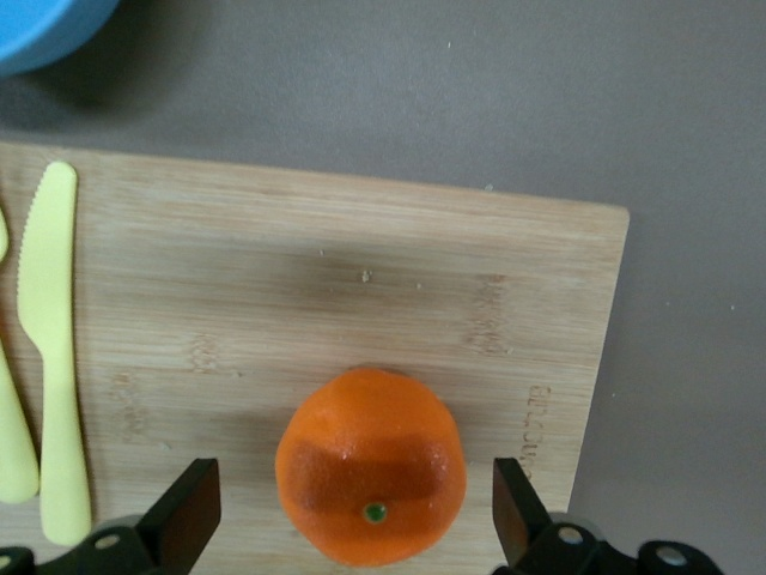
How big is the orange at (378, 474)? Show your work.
Real span ~ 7.2 cm
Endpoints: (305, 401), (441, 537)
Span in the image = sqrt((441 - 305)**2 + (537 - 401)**2) = 192 px
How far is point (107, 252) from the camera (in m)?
0.193
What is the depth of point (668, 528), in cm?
25.0
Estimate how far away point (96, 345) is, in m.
0.201
